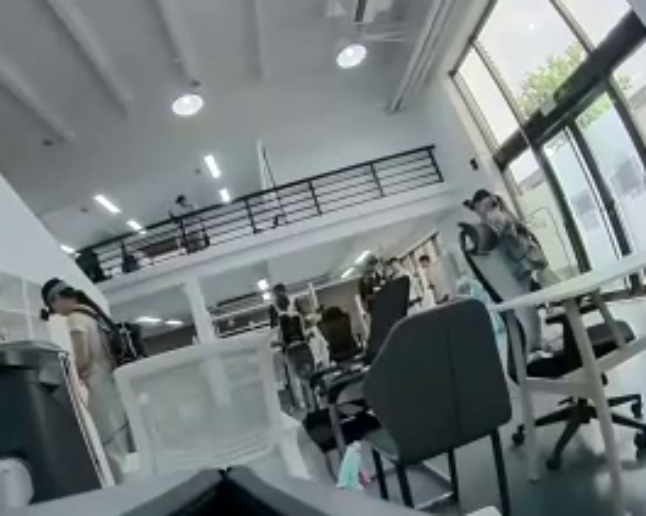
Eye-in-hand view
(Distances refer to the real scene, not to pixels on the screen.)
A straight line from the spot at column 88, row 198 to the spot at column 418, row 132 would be 6.12 m long.
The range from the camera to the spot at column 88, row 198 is 5.81 m.
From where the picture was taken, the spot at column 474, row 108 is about 5.42 m away.
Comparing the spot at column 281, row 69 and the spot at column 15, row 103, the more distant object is the spot at column 281, row 69.
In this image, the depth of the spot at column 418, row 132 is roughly 6.62 m.
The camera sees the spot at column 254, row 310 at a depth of 6.26 m.
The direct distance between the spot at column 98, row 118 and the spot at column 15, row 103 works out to 1.44 m.
